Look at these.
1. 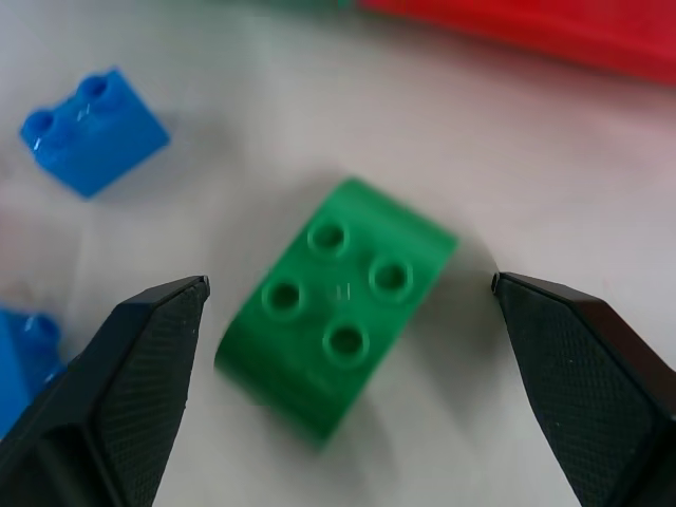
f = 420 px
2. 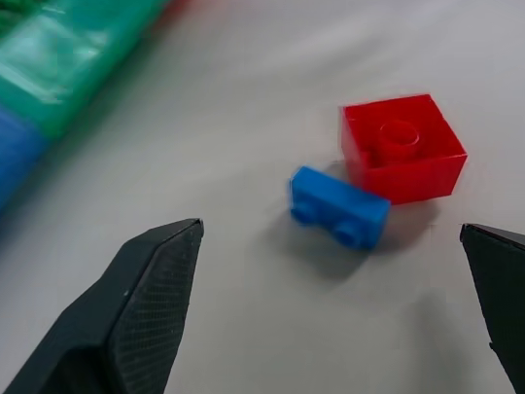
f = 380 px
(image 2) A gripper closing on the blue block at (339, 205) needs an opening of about 1.7 centimetres.
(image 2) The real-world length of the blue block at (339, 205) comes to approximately 3.2 centimetres.
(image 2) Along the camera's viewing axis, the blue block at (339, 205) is 11.9 centimetres out.
